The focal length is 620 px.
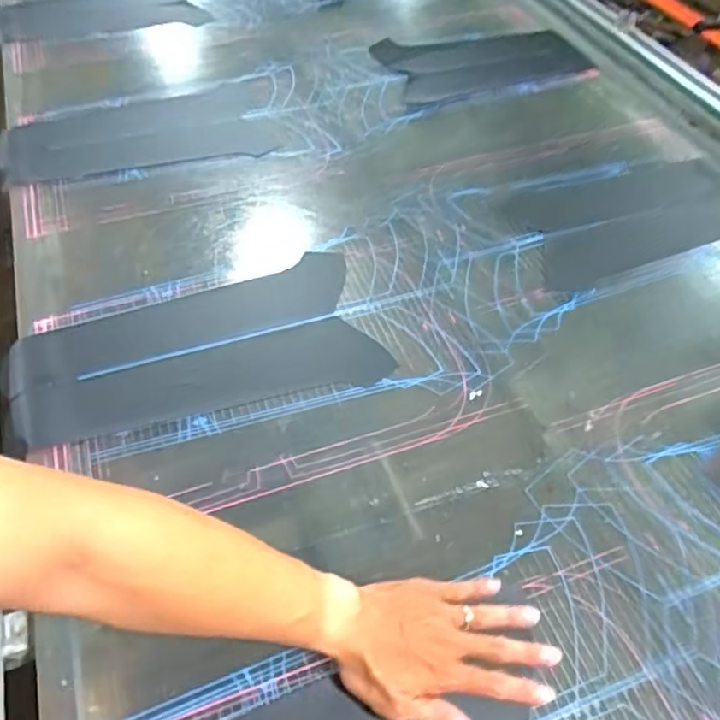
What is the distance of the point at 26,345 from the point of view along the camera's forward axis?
78.8 cm

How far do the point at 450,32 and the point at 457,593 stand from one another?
1176 mm

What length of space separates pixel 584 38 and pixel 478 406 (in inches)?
38.44

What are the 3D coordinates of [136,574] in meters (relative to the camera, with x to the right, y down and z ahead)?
(-0.137, 0.131, 0.381)

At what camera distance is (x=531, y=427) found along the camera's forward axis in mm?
712

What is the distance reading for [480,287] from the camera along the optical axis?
33.41 inches

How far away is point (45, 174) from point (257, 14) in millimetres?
625

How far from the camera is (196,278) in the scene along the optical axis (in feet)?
2.82

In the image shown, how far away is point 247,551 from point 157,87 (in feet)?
3.53

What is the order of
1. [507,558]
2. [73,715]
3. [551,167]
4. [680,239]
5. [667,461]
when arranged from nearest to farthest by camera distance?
1. [73,715]
2. [507,558]
3. [667,461]
4. [680,239]
5. [551,167]

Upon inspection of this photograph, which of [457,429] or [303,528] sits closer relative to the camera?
[303,528]

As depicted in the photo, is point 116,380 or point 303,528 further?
point 116,380

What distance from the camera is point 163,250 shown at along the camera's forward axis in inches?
35.58

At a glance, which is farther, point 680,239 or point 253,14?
point 253,14

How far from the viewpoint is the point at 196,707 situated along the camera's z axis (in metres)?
0.53

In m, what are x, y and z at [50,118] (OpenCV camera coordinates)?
(-0.551, -0.431, 1.111)

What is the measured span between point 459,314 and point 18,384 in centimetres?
55.2

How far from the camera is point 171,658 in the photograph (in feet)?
1.81

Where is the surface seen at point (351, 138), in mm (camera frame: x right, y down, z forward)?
(-14, -390, 1095)

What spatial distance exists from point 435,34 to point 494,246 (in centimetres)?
66.3

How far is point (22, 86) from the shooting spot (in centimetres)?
129.3

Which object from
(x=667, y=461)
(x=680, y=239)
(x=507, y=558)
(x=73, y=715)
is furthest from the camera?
(x=680, y=239)

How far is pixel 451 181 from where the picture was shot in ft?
3.26
